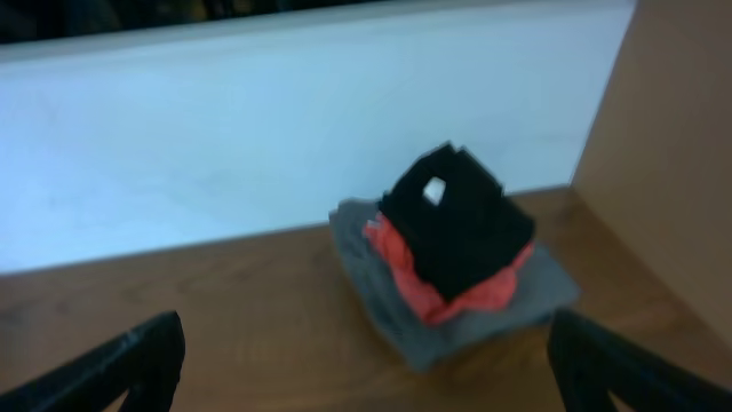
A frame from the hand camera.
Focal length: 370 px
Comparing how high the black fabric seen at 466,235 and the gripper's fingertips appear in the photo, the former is higher.
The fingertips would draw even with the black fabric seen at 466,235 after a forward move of 13.7 inches.
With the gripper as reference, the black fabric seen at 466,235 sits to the right.
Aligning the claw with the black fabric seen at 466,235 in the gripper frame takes 5.2 inches to the right and 6.4 inches down.
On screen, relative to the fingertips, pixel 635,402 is lower.
